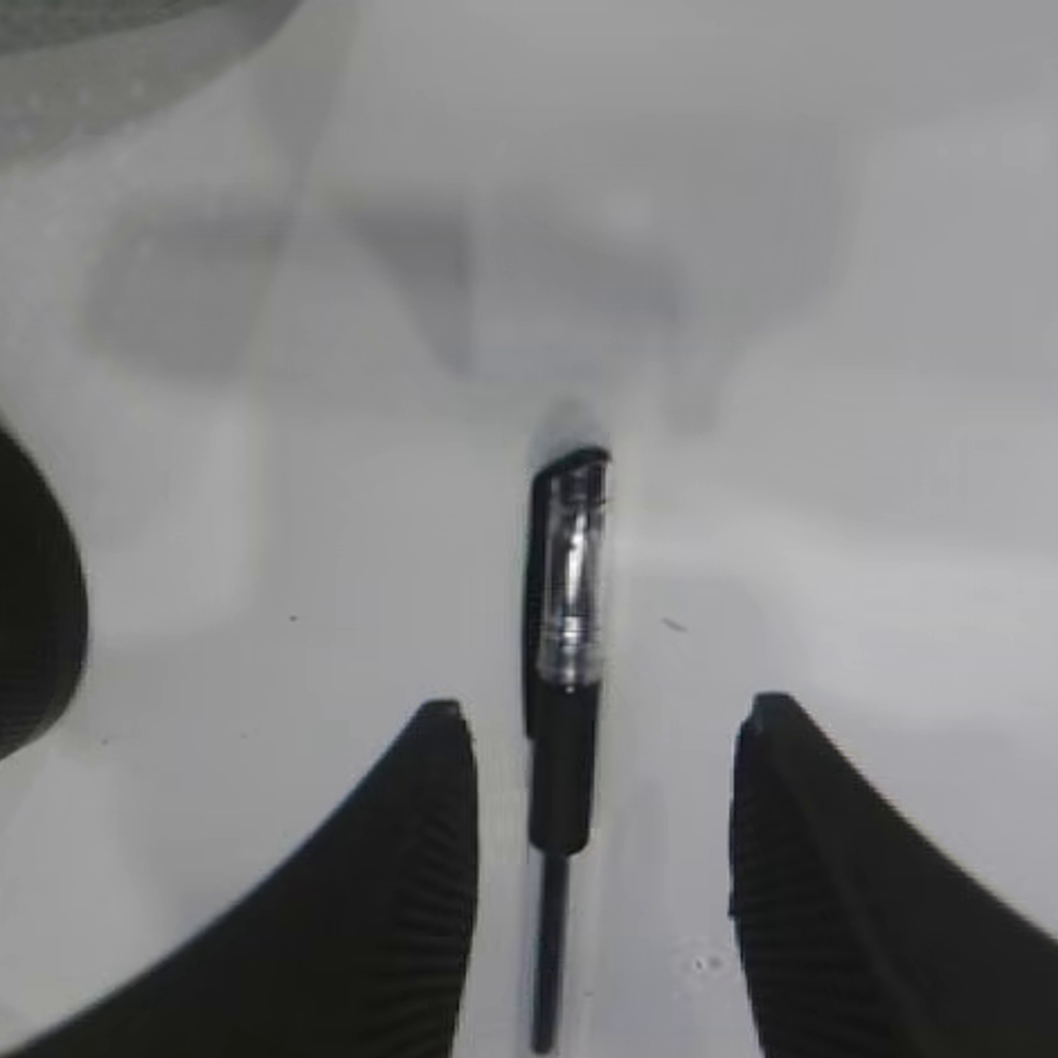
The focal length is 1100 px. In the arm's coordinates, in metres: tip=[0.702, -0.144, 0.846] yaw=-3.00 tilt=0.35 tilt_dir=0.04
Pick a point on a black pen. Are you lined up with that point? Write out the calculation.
Black pen: at (568, 494)
Spot straight below the gripper: (705, 540)
Gap right in the picture: about -0.020 m
Gap up in the picture: about 0.008 m
Picture right, in the arm's axes = (cos(yaw), sin(yaw)) = (cos(-3.00), sin(-3.00)) = (-0.990, -0.141)
Picture up, in the arm's axes = (-sin(yaw), cos(yaw)) = (0.141, -0.990)
Move = gap right * picture right + gap up * picture up = -0.020 * (-0.990, -0.141) + 0.008 * (0.141, -0.990) = (0.021, -0.005) m
Target = tip + move = (0.702, -0.144) + (0.021, -0.005) = (0.723, -0.149) m
Distance to move = sqrt(0.021^2 + (-0.005)^2) = 0.022 m
Lined up (within 0.02 m)? 0.022 >= 0.02, so no
